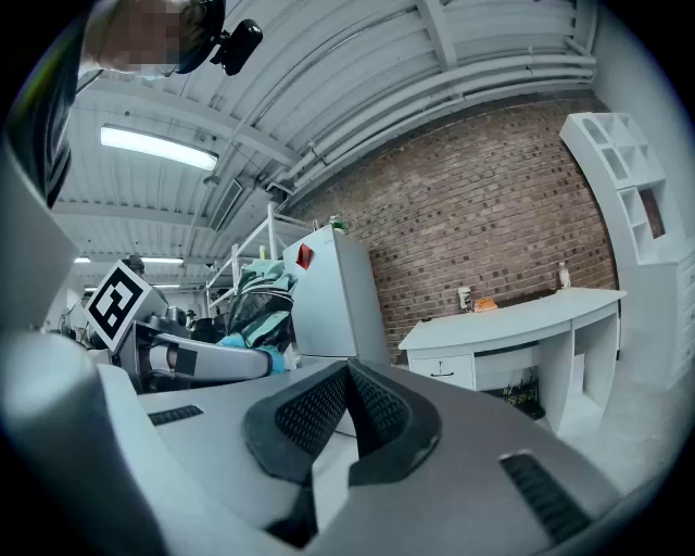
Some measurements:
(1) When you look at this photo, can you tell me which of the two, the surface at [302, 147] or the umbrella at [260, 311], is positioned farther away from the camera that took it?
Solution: surface at [302, 147]
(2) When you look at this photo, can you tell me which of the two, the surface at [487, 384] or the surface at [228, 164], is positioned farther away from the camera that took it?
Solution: surface at [228, 164]
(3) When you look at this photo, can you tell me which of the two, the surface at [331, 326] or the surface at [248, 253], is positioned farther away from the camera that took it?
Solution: surface at [248, 253]
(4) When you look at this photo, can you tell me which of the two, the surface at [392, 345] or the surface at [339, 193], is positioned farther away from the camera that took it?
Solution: surface at [339, 193]
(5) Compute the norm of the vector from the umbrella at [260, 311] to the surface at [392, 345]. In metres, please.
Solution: 1.43
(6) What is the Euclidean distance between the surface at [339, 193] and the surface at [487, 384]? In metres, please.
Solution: 2.27
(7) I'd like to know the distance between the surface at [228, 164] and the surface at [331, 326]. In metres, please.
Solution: 2.31
